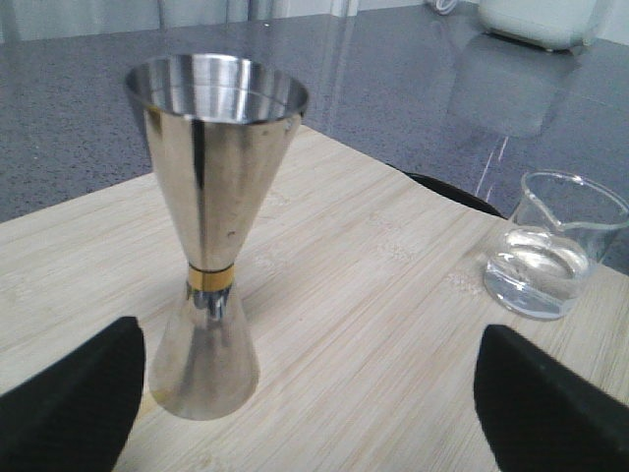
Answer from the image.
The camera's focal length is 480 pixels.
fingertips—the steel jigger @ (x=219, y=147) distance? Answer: 0.054m.
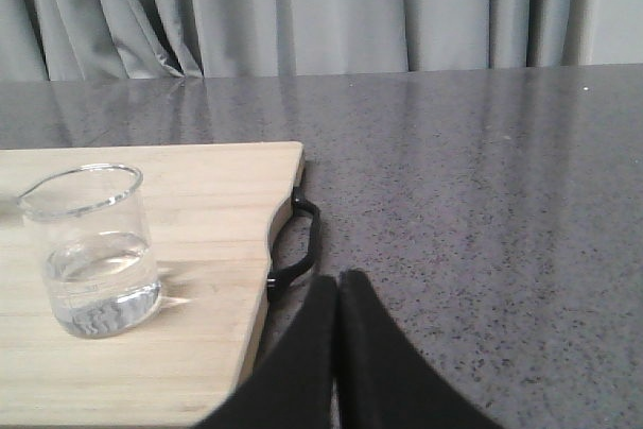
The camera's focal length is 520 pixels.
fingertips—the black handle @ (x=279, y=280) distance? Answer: 0.151m.
